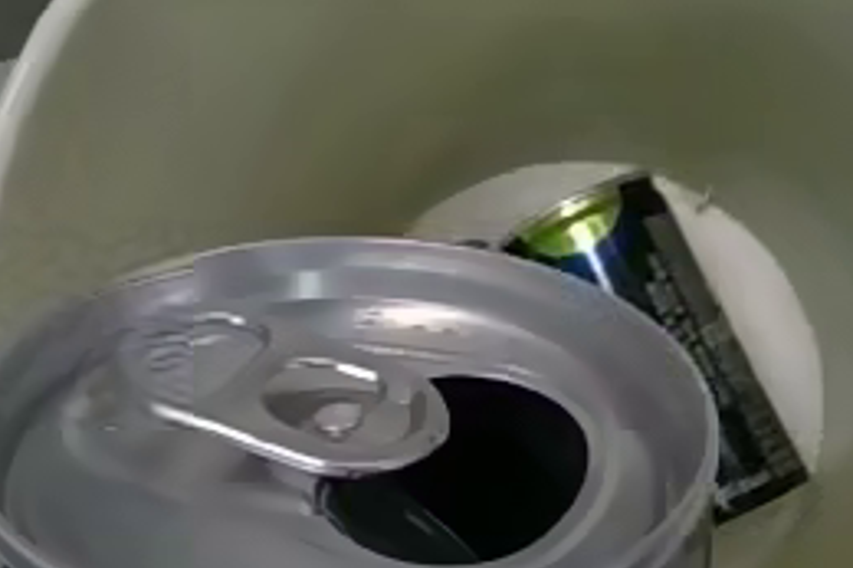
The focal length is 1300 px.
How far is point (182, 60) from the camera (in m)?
0.256
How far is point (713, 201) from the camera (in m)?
0.401
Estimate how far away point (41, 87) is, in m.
0.223
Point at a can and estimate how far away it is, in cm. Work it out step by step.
Position in the image: (628, 238)
Edges: (569, 201), (794, 488)
Size in the image = sqrt((794 - 569)**2 + (488 - 201)**2) = 365 px
Physical size ~ 11.1 cm
Depth = focal length * physical size / size in the image = 1300 * 11.1 / 365 = 39.5 cm
